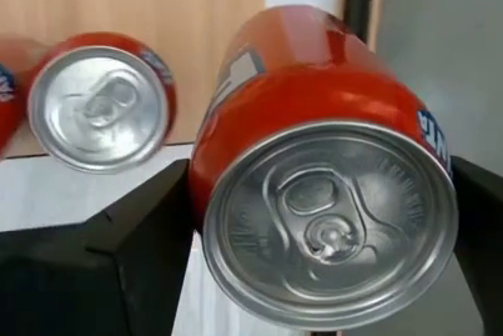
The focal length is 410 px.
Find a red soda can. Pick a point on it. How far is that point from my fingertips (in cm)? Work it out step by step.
Where the fingertips would meet: at (314, 185), depth ≈ 10.9 cm
Red soda can: at (321, 185), depth ≈ 8.7 cm
Ahead = object depth - fingertip depth = 8.7 - 10.9 = -2.2 cm
Right of the fingertips ≈ -0.1 cm
Down from the fingertips ≈ -0.4 cm
Distance = √(ahead² + right² + down²) = √((-2.2)² + (-0.1)² + (-0.4)²) = 2.2 cm
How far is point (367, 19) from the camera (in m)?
0.37
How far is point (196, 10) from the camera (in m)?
0.29
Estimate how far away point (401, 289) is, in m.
0.09
